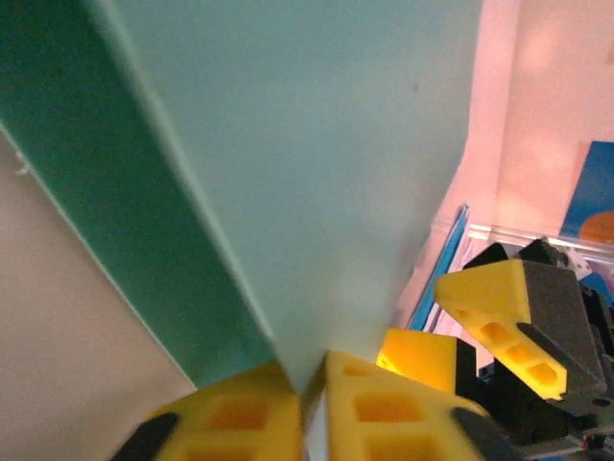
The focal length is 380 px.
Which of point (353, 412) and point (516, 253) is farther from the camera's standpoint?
point (516, 253)

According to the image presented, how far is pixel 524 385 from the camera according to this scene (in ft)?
0.651

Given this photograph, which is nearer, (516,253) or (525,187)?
(516,253)

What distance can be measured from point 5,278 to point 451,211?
0.349 m

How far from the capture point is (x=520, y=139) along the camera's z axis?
641mm

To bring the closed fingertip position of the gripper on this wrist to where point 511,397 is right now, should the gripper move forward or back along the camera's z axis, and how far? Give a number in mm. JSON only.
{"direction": "forward", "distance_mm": 108}

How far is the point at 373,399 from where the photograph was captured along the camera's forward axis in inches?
2.82

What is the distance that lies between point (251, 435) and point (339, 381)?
21mm

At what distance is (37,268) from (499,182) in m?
0.790

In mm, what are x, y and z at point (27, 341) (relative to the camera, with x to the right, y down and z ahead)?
(-49, 19, 65)

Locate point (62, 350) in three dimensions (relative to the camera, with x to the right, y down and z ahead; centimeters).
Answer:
(-4.6, 2.3, 7.1)

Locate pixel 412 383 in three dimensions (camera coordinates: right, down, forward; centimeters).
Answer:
(2.0, 3.0, 7.3)

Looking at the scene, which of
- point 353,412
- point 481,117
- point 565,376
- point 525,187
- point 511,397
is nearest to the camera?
point 353,412

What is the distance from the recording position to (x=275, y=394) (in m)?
0.071

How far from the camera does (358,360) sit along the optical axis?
0.275ft

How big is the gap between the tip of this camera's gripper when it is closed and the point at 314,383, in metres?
0.006

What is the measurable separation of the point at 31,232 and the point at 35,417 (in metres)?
0.034

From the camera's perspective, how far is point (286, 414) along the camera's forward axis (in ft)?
0.207

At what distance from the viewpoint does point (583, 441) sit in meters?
0.165

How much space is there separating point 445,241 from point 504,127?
0.374 metres

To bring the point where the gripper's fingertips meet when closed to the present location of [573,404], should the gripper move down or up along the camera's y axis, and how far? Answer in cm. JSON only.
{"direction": "down", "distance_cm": 3.6}

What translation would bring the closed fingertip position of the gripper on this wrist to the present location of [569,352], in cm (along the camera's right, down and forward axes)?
(9.8, 1.2, 4.8)

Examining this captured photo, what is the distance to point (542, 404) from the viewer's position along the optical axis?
182 mm

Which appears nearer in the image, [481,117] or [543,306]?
[543,306]

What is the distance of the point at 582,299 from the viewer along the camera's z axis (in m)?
0.182

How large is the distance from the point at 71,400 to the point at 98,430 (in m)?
0.011

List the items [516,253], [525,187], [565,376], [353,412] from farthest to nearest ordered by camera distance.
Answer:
[525,187]
[516,253]
[565,376]
[353,412]
